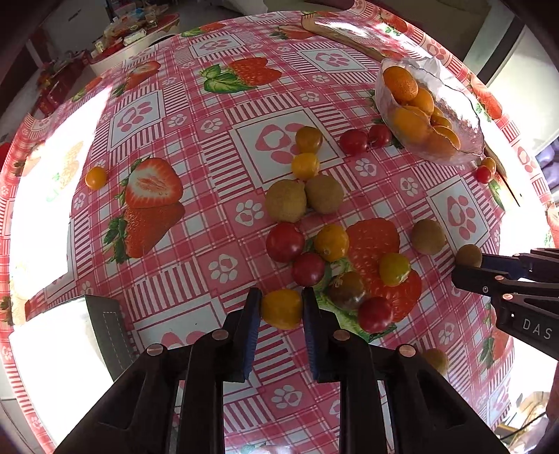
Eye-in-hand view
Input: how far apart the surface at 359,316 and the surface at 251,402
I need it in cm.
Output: Somewhere around 8.9 cm.
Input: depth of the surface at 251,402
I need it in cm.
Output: Estimated at 10.9 cm.
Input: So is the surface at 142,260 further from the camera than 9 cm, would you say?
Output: yes
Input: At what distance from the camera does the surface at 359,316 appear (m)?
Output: I'd estimate 0.116 m.
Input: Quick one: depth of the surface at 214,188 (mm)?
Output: Somewhere near 148 mm.
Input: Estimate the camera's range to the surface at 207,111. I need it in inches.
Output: About 6.7 in.
